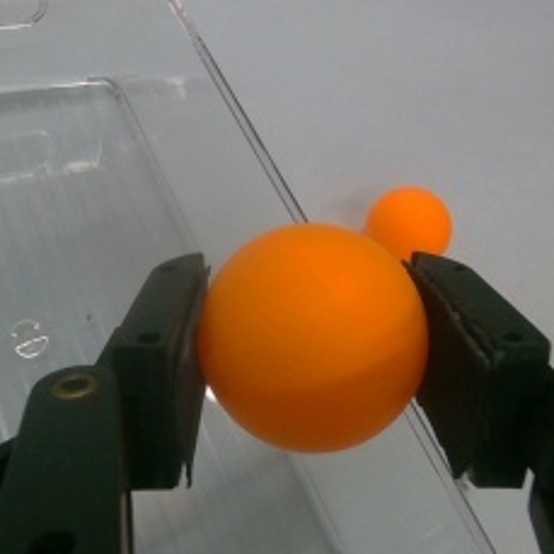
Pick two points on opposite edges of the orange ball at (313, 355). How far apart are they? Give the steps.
Physical size ~ 3.5 cm
Edge pixels: (313, 223), (313, 451)
Size in pixels = 451 - 223 = 228 px
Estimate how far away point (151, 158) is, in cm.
25.2
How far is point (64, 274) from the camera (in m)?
0.209
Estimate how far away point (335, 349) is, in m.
0.069
